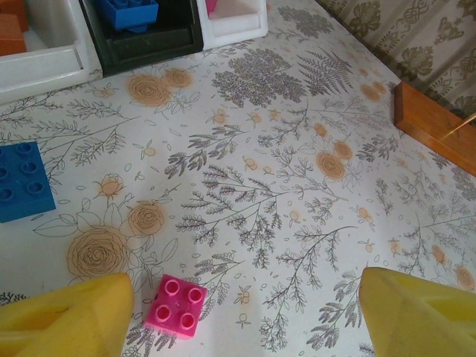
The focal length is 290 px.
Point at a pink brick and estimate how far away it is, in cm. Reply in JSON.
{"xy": [177, 304], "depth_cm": 18.4}
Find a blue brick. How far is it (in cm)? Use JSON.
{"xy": [25, 191], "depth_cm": 18.5}
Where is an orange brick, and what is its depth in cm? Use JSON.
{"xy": [12, 41], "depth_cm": 22.6}
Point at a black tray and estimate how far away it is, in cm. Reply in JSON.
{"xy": [174, 36], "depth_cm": 29.4}
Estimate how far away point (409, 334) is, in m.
0.067
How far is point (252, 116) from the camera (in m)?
0.337
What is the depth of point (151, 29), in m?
0.291
